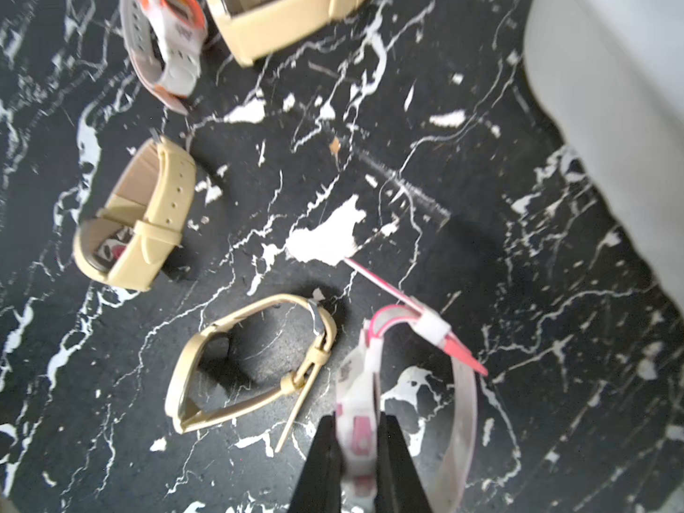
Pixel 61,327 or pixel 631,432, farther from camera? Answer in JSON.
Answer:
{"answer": "pixel 61,327"}
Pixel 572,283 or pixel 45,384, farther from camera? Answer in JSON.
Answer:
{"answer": "pixel 45,384"}
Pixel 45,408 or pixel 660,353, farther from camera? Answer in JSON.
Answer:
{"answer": "pixel 45,408"}
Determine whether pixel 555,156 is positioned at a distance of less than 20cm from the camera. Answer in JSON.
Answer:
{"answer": true}
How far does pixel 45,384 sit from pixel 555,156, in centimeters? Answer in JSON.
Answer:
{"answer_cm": 27.9}
